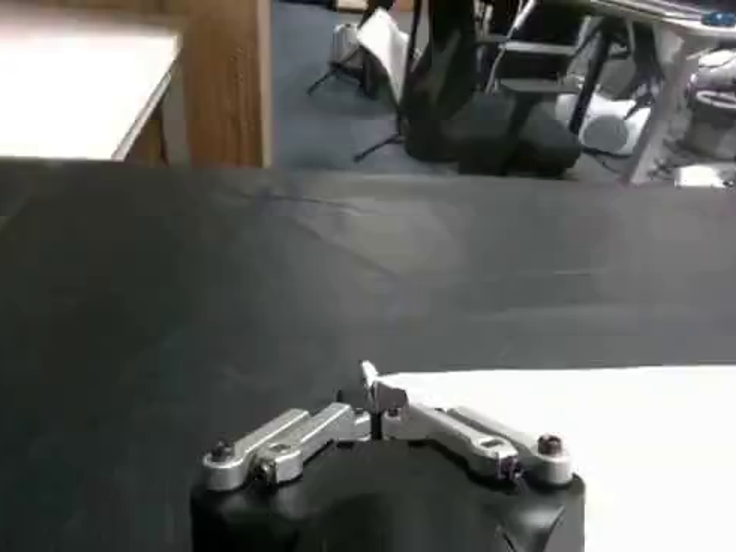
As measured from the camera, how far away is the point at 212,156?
3.232ft

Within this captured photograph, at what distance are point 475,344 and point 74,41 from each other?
724mm

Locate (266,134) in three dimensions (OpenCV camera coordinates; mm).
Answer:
(-179, -248, 858)

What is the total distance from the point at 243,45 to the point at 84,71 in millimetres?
276

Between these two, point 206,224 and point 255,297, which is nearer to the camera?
point 255,297

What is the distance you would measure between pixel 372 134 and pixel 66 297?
2.608 meters

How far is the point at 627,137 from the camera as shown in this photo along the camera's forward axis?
98.18 inches

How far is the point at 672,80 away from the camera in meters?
1.530

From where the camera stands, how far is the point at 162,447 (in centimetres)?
19.5

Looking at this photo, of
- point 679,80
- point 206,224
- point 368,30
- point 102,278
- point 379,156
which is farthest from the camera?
point 368,30

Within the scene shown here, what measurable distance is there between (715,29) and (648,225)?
1.265 m

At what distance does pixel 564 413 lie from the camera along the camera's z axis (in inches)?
9.21

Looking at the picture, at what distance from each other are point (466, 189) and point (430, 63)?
129.6 centimetres

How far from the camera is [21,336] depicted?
9.08 inches

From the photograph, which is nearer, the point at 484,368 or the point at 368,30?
the point at 484,368

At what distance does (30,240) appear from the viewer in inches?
11.43

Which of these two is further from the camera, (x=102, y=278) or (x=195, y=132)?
(x=195, y=132)

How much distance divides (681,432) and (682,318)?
9.4cm

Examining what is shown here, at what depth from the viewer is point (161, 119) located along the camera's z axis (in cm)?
89.6

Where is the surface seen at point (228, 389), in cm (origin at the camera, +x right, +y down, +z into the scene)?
(-6.3, 5.1, 22.2)

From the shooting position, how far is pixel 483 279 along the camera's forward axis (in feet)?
1.023

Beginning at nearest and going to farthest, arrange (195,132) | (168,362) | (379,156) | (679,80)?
1. (168,362)
2. (195,132)
3. (679,80)
4. (379,156)

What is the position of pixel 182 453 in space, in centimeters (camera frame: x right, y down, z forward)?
(-7.5, 7.1, 19.4)
